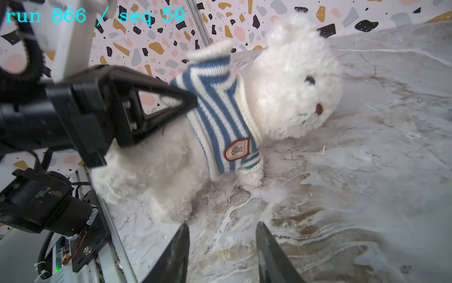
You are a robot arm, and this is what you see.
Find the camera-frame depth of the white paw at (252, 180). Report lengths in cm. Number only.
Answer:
24.7
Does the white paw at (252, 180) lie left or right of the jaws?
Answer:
right
